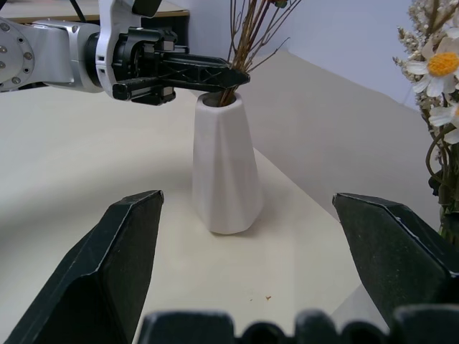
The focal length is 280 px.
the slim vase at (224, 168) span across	2.5 in
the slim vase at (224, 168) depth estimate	10.4 in
